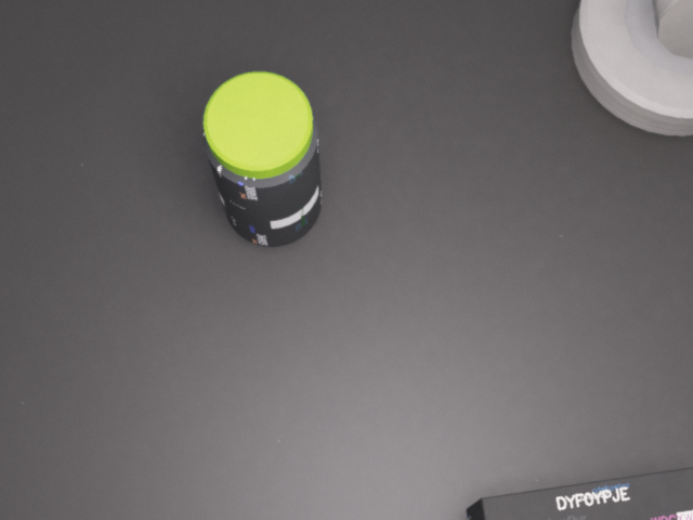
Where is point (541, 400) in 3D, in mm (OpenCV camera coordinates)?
(119, 85, 649)

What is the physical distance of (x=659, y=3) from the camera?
575mm

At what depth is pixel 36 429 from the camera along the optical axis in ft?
2.11

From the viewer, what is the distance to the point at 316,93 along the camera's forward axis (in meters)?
0.71

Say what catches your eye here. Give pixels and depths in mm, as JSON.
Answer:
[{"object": "jar", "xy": [264, 157], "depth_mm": 558}]

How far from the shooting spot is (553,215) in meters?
0.68

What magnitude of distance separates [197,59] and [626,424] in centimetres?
36.2

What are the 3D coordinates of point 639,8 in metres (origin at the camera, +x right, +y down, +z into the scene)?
(0.181, -0.155, 0.657)

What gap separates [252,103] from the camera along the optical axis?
1.863 ft

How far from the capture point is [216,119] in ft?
1.85

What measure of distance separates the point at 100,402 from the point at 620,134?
37.2cm

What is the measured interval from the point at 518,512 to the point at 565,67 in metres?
0.31

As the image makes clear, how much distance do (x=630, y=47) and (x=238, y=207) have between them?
27.4 cm

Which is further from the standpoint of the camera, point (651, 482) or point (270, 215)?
point (270, 215)

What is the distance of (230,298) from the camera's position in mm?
668

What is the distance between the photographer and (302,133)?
56.3cm

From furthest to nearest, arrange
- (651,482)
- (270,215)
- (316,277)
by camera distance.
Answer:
(316,277) > (270,215) > (651,482)
